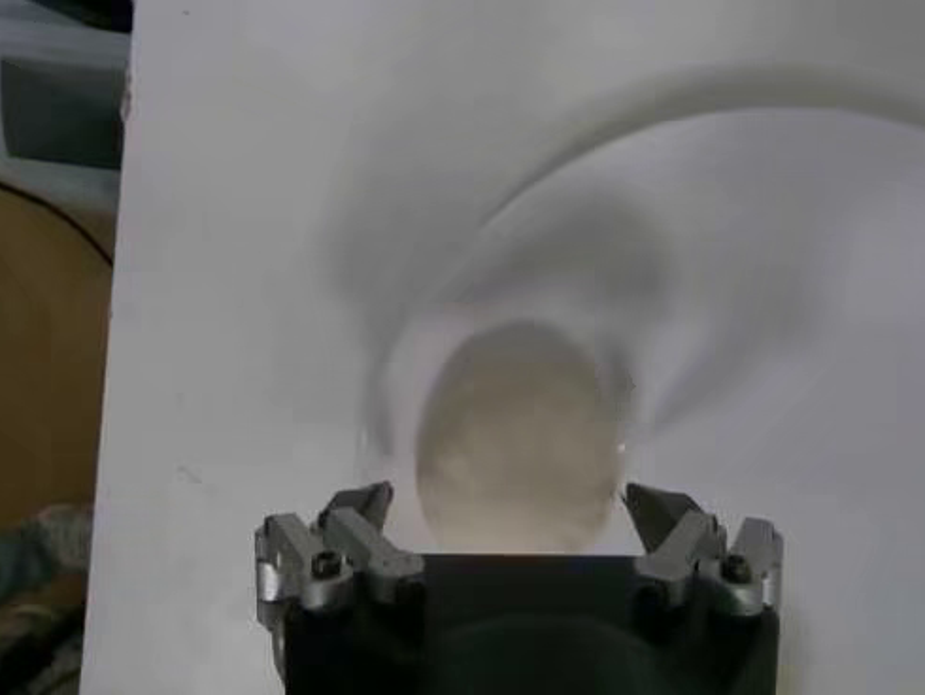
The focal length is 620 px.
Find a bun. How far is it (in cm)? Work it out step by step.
Pixel: (512, 444)
Edge pixels: (420, 438), (622, 438)
Size in pixels = 622 − 420 = 202 px
Physical size ≈ 8.3 cm
Depth = focal length × physical size / size in pixels = 620 × 8.3 / 202 = 25.5 cm
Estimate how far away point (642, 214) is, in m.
0.238
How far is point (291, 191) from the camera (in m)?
0.263
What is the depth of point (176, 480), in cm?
27.9
